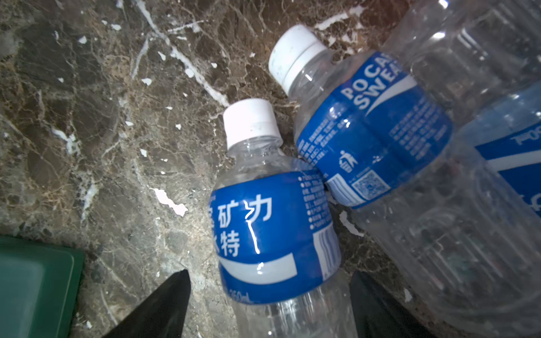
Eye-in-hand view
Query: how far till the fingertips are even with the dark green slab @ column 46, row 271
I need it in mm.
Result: 24
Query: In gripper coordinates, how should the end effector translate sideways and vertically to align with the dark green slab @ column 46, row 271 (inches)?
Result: left 5.7, down 0.8
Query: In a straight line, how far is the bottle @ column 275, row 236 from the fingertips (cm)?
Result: 3.3
